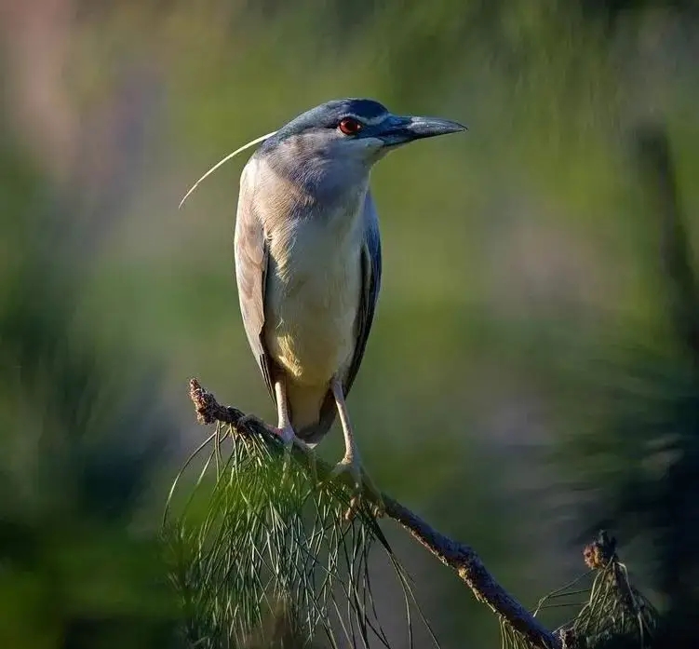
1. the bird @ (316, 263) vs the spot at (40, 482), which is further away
bird @ (316, 263)
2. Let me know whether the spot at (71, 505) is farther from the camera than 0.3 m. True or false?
True
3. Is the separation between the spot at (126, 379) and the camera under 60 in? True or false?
True
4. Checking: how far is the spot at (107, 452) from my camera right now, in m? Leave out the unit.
0.732
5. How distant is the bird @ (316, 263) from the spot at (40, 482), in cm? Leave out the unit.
73.4
